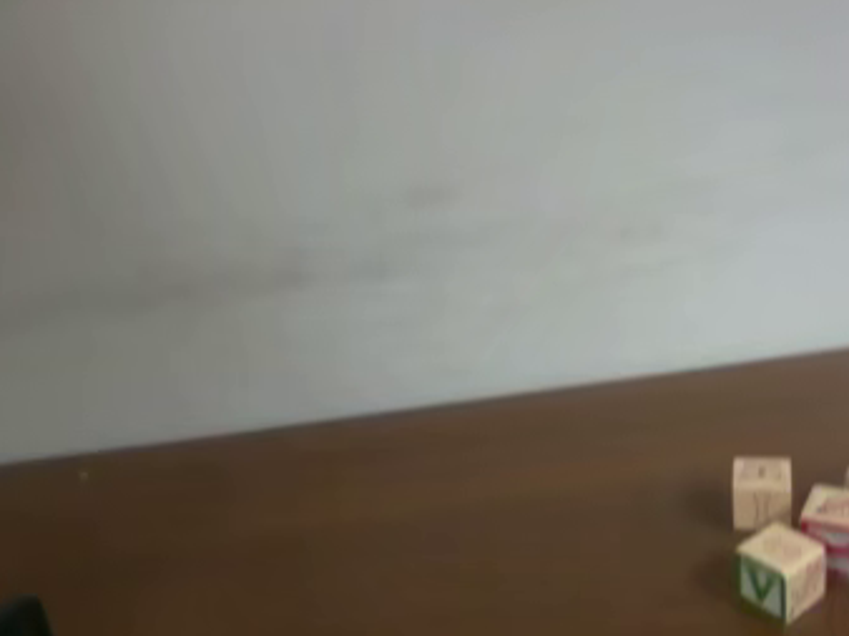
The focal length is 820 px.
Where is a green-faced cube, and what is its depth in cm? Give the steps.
Position in the image: (779, 554)
Endpoints: (736, 554), (822, 589)
Size in pixels = √((822 − 736)² + (589 − 554)²) = 93 px
True size ≈ 4.4 cm
Depth = focal length × true size / size in pixels = 820 × 4.4 / 93 = 38.8 cm
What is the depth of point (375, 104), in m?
0.580
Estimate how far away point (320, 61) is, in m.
0.569
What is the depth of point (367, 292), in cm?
63.1
